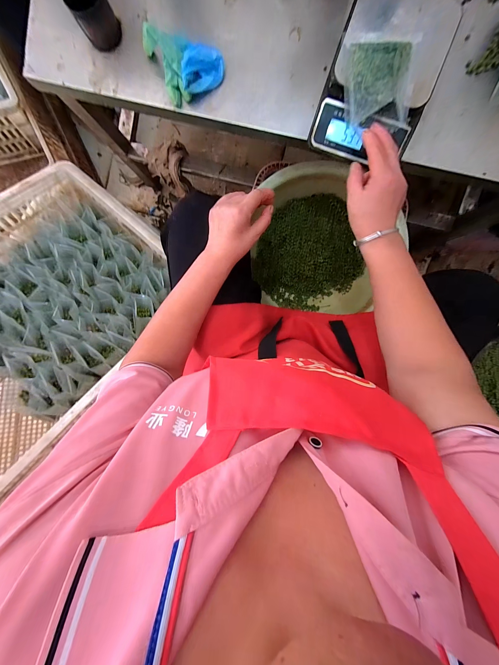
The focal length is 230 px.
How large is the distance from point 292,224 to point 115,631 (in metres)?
0.668

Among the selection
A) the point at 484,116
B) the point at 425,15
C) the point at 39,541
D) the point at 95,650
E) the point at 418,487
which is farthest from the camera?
the point at 484,116

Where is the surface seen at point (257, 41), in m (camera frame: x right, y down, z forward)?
(0.013, -0.482, 0.384)

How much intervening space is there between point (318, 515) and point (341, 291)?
0.589m

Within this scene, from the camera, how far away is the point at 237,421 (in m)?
0.208

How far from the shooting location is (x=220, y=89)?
397 mm

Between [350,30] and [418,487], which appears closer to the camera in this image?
[418,487]

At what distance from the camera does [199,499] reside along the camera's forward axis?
6.01 inches

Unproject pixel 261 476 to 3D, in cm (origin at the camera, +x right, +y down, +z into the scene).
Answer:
(0.9, 10.8, 17.3)

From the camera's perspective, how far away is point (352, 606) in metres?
0.122

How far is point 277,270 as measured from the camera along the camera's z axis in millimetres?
629

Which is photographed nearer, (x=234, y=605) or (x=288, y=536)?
(x=234, y=605)

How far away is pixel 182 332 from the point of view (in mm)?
344

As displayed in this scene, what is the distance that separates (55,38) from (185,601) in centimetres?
77.7

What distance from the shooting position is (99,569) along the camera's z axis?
0.131 meters

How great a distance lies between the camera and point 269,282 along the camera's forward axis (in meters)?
0.645

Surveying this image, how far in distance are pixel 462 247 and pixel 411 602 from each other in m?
1.037

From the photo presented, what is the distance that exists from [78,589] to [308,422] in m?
0.170

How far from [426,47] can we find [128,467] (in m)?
0.617

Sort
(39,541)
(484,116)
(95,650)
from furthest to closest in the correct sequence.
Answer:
(484,116) > (39,541) > (95,650)

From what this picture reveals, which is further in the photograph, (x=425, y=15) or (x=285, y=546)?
(x=425, y=15)

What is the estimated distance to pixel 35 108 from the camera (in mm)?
652

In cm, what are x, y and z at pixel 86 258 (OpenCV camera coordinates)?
(-38.4, -17.3, 54.5)
